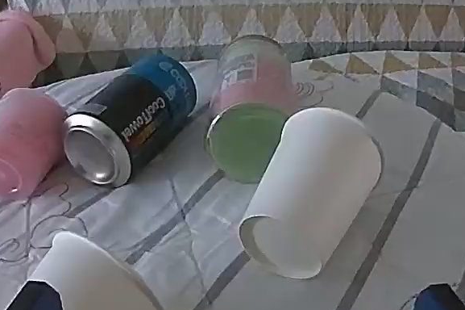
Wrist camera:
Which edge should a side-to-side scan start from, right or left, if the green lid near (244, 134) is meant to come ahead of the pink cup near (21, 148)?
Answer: right
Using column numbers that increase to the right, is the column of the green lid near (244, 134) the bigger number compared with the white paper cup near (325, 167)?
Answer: no
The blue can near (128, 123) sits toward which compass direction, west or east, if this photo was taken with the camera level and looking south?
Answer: east
